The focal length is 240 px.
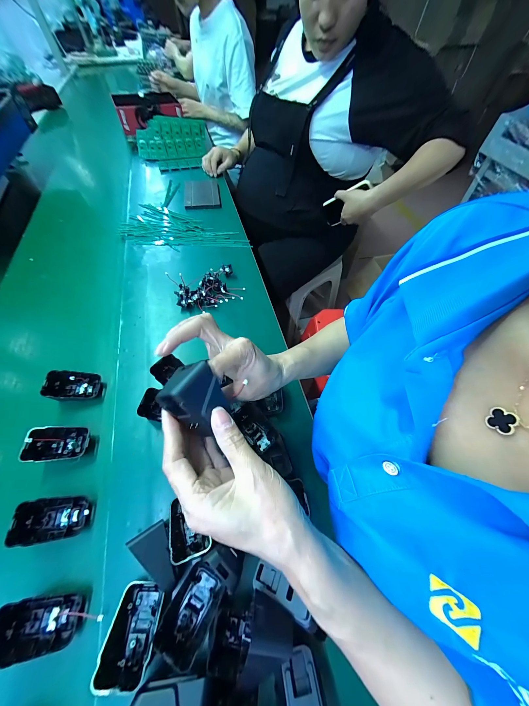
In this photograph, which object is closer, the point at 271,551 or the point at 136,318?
the point at 271,551

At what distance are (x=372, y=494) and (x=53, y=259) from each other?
0.816m

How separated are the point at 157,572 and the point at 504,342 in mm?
354

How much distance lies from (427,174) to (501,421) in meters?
0.726

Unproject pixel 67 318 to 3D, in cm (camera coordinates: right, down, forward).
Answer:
(-54.8, -9.7, 65.8)

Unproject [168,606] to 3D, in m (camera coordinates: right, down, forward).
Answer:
(-0.095, 0.251, 0.235)

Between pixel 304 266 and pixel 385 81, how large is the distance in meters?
0.489

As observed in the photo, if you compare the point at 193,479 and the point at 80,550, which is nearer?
the point at 193,479

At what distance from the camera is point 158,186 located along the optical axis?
775 mm

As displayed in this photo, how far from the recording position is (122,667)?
0.708 ft

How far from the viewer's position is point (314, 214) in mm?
772

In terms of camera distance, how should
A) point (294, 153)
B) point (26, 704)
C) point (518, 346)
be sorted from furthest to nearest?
1. point (294, 153)
2. point (26, 704)
3. point (518, 346)

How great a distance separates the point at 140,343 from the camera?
17.10 inches

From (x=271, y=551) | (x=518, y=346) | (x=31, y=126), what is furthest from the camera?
(x=31, y=126)

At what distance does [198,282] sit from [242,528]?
1.541ft

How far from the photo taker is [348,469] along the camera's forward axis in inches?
7.82

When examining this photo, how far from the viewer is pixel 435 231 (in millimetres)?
201

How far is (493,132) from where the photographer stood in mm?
1603

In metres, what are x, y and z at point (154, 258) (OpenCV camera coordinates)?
(-0.266, -0.228, 0.571)

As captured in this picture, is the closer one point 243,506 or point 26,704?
point 243,506

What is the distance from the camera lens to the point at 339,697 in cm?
24.9

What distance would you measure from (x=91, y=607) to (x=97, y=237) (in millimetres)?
775

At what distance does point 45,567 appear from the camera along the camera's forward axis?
288 mm
